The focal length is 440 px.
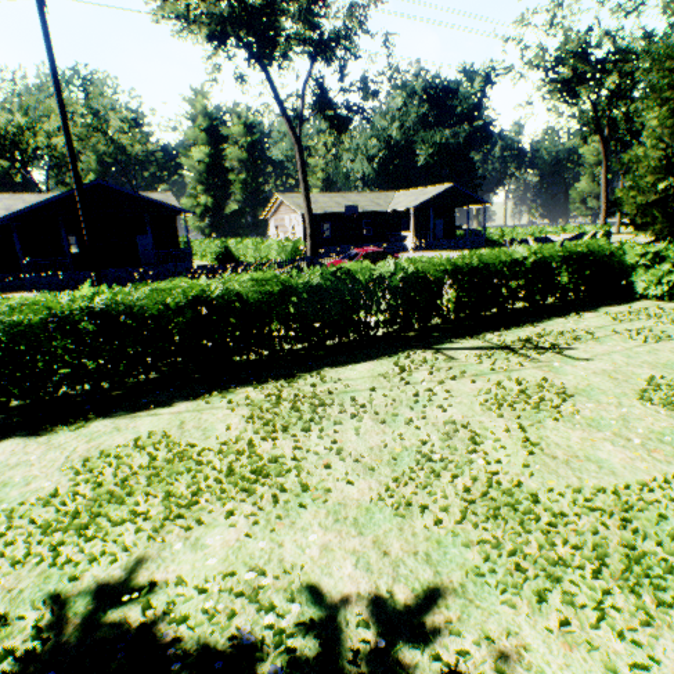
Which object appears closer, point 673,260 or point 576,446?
point 576,446

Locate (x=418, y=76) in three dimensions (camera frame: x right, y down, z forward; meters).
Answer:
(11.58, -36.36, 62.56)

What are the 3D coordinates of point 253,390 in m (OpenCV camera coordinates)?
(-1.63, 1.08, 8.87)

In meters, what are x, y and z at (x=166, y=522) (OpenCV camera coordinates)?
(-1.84, 2.02, 4.87)

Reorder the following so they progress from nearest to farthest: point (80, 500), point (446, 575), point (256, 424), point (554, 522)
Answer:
point (446, 575) → point (554, 522) → point (80, 500) → point (256, 424)

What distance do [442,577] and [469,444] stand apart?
2400mm

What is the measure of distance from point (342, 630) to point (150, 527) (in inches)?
101

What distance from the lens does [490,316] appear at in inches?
555

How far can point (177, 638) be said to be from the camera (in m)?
3.46

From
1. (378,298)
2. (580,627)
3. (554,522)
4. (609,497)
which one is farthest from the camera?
(378,298)

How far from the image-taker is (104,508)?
203 inches

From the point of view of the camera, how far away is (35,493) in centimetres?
579

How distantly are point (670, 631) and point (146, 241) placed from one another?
3874 cm

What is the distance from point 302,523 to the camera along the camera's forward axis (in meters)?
4.73

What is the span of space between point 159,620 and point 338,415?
13.5 ft

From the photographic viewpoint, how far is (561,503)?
15.3 feet

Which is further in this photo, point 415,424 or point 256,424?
point 256,424

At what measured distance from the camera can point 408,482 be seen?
531 cm

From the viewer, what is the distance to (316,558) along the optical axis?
4.20m

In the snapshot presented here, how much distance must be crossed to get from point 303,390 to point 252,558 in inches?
176

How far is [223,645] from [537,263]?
13.8m

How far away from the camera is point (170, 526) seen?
488cm

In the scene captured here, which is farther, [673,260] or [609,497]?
[673,260]
